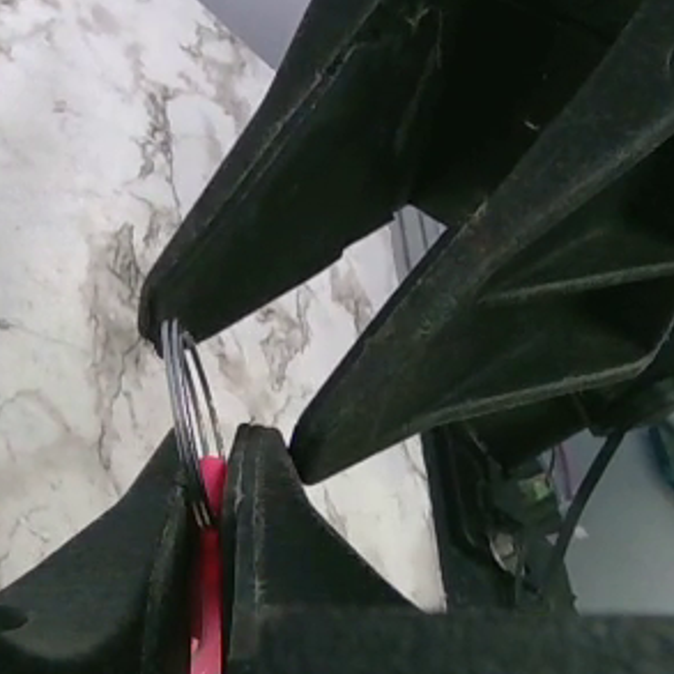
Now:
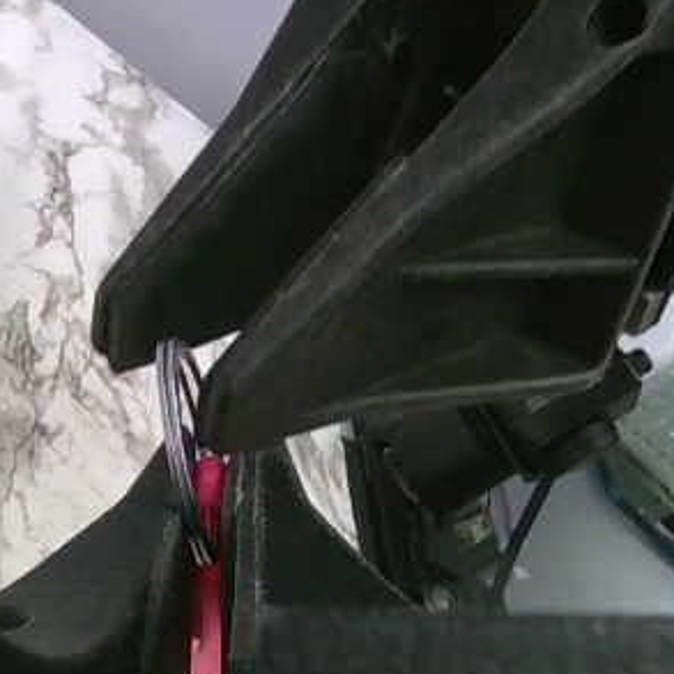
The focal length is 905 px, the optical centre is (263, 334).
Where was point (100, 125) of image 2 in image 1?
[194, 75]
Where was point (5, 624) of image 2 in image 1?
on the gripper
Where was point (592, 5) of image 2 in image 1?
moved
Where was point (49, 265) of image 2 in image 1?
[151, 196]
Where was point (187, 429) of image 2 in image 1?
moved
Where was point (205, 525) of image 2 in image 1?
on the gripper
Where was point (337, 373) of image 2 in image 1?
moved
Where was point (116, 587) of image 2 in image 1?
on the gripper
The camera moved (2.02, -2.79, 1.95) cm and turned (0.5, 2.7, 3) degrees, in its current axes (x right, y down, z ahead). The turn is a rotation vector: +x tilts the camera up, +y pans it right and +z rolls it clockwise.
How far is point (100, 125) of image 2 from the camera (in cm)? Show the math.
Match in image 1: (194, 75)
Lens distortion: small
Without the rotation = (194, 75) rotated by (-0.5, -2.7, -3) degrees = (138, 87)
Parallax in x = 138 − 100 = 38 px
Pixels from centre = 138 − 263 = -125 px
Depth = (focal length × move right − pixels from centre × move ahead) ÷ parallax = (905 × 2.02 − (-125) × 1.95) ÷ 38 = (1828.1 − (-243.75)) ÷ 38 = 2071.85 ÷ 38 = 54.5 cm
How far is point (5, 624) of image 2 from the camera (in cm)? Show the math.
Match in image 1: it moves with the camera, so can't triangulate
Depth ≈ 6.8 cm
